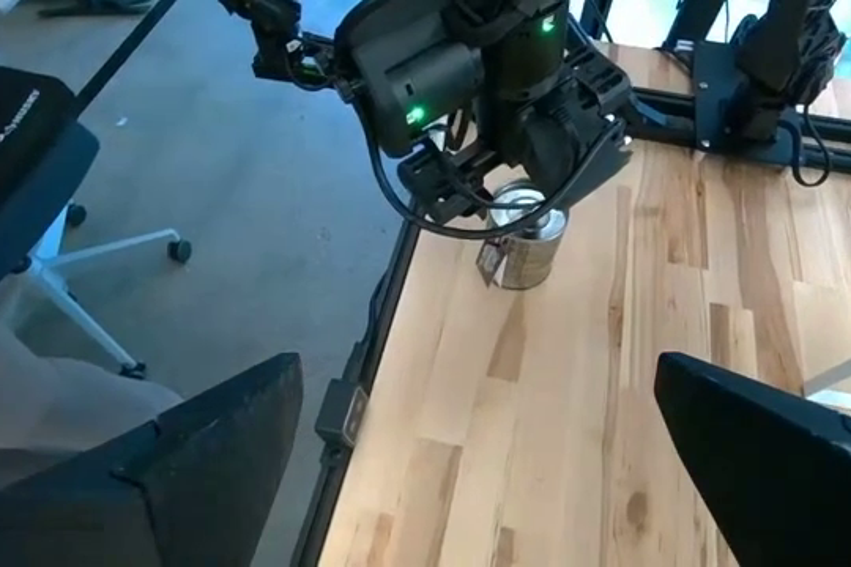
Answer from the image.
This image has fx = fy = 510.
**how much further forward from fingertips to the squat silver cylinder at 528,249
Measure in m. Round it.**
0.36 m.

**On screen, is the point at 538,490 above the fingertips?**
No.

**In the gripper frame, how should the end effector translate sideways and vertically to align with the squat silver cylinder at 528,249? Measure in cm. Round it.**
Right: 7 cm, down: 8 cm.

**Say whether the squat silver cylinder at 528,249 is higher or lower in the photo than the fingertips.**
Higher.

